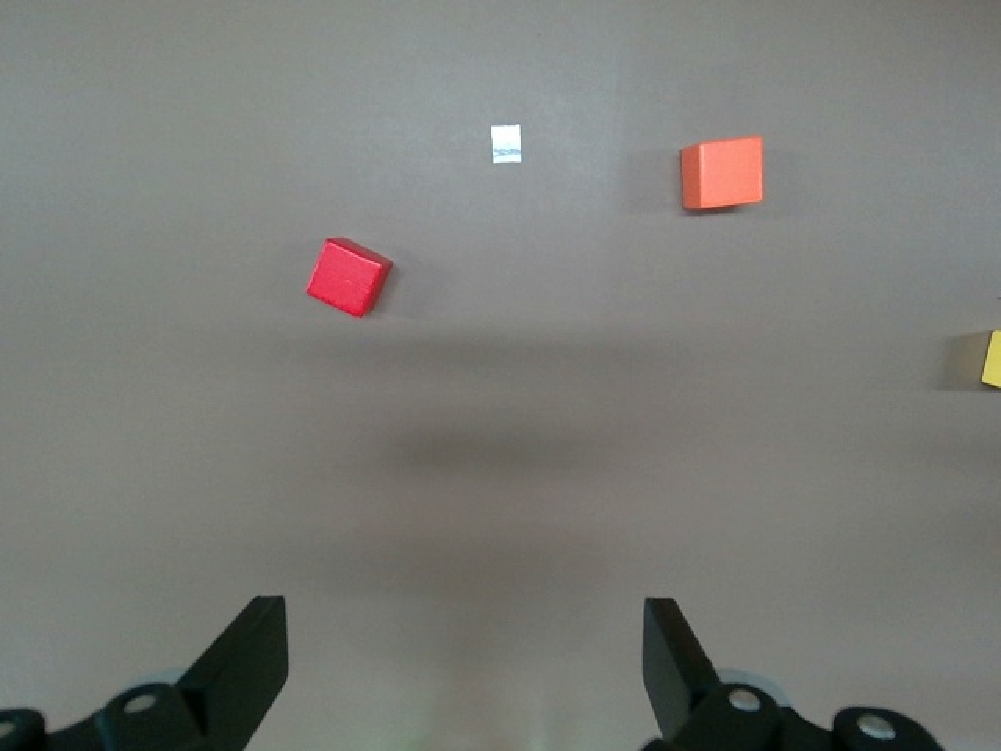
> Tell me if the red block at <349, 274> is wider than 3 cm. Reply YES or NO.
YES
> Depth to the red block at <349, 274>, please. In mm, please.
482
